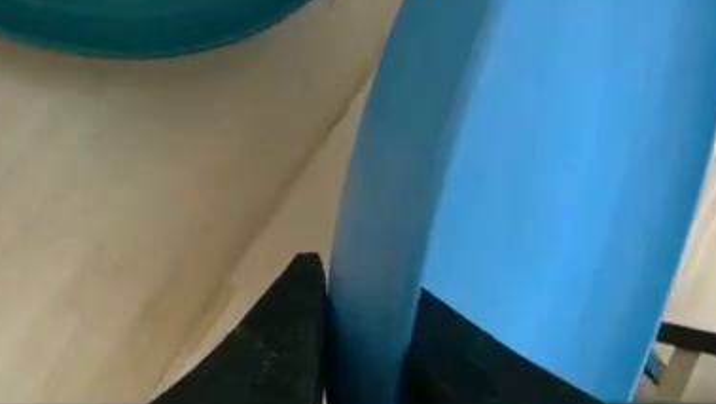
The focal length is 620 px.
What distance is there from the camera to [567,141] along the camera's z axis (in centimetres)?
16.9

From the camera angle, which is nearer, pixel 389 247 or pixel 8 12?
pixel 389 247

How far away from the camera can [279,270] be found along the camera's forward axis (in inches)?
8.97

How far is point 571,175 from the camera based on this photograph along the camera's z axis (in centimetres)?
17.4

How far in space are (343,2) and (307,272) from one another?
0.163m

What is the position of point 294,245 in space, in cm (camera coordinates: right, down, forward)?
(-2.4, 1.6, 23.0)

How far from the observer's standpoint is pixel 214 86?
8.23 inches

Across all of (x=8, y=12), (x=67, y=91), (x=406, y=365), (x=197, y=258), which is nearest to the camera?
(x=406, y=365)

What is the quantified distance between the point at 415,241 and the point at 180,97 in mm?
151

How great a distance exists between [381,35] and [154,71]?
9.3 centimetres

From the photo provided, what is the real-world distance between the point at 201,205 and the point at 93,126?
0.045m

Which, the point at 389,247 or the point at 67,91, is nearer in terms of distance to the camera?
the point at 389,247

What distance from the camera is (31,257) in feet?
0.596

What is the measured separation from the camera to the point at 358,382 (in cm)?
8.1

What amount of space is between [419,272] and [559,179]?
0.108 meters

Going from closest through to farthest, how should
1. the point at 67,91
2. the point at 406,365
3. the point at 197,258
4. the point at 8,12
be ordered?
the point at 406,365, the point at 8,12, the point at 67,91, the point at 197,258

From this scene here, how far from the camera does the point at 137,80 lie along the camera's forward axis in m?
0.194

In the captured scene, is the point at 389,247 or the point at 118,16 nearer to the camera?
the point at 389,247

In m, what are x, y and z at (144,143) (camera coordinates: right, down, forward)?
(-0.071, -0.019, 0.198)

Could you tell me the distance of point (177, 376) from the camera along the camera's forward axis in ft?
0.689

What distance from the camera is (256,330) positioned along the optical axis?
0.247 feet

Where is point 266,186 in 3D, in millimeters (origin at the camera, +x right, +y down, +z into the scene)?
(-34, -6, 223)

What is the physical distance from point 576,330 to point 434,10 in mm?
131
